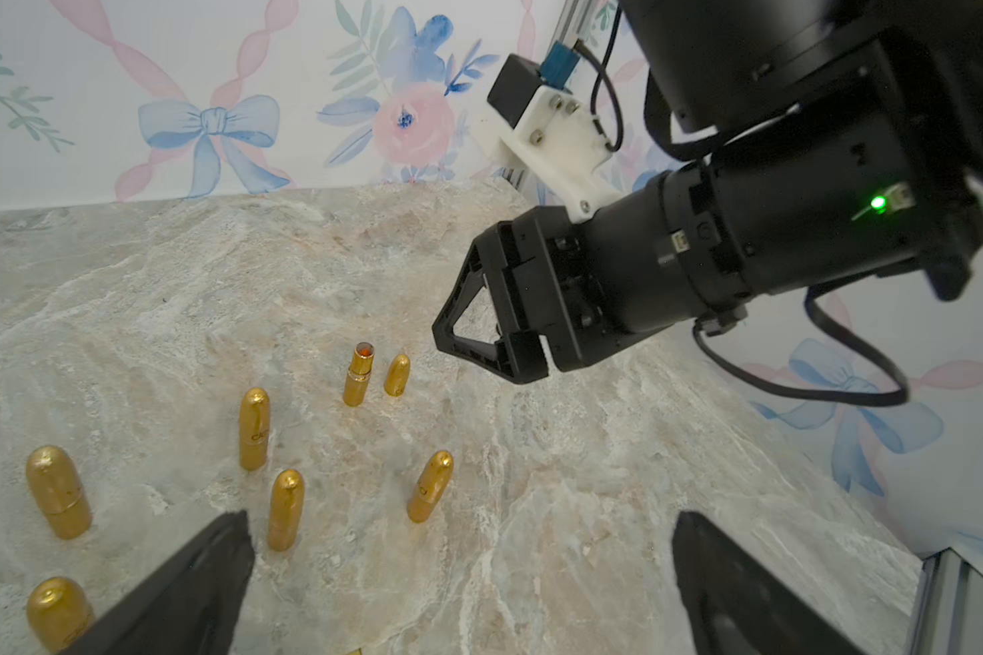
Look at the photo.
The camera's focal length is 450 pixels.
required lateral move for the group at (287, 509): Left
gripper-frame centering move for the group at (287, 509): Left 4.1in, down 5.8in
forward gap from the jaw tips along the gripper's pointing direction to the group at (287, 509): 4.5in
